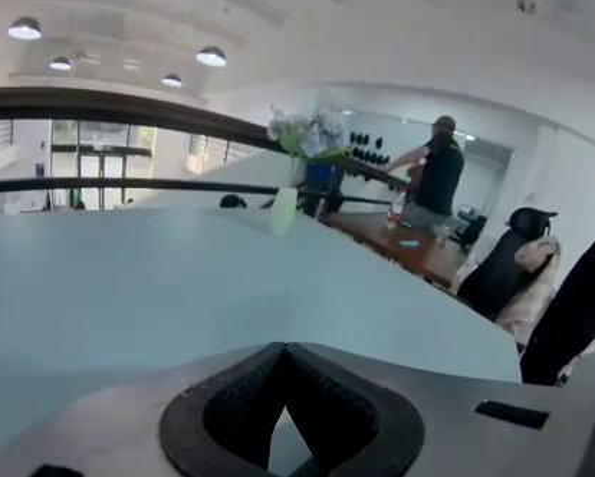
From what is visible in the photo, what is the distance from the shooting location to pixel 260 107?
4.322 metres

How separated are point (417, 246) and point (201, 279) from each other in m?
0.964

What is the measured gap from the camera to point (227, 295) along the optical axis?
0.294 meters

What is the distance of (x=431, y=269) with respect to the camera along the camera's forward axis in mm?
735

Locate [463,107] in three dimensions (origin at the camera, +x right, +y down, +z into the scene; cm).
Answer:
(248.2, -191.7, 250.2)

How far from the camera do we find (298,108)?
381.7 cm

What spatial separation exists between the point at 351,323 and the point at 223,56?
14.923 feet

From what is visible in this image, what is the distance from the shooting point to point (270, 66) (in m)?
3.752

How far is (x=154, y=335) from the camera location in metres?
0.194

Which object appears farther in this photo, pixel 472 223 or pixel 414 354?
pixel 472 223

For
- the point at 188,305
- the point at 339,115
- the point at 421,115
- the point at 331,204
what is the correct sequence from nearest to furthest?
1. the point at 188,305
2. the point at 339,115
3. the point at 331,204
4. the point at 421,115

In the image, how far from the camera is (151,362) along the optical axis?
167mm

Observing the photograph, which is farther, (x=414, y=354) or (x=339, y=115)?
(x=339, y=115)

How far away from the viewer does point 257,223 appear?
0.587 m

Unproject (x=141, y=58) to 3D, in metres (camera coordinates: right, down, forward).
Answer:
(-3.515, -4.189, 3.380)

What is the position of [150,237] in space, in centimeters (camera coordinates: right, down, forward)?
(-27.8, -0.1, 35.9)

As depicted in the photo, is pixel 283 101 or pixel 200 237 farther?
pixel 283 101

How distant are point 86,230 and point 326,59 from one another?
13.022ft

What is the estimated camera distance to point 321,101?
3747 mm

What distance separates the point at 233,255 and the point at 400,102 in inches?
177.73

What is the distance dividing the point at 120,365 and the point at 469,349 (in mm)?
513

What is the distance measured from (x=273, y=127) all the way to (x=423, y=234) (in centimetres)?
121.1

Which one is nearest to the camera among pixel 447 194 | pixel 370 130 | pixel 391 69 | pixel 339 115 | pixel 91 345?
pixel 91 345
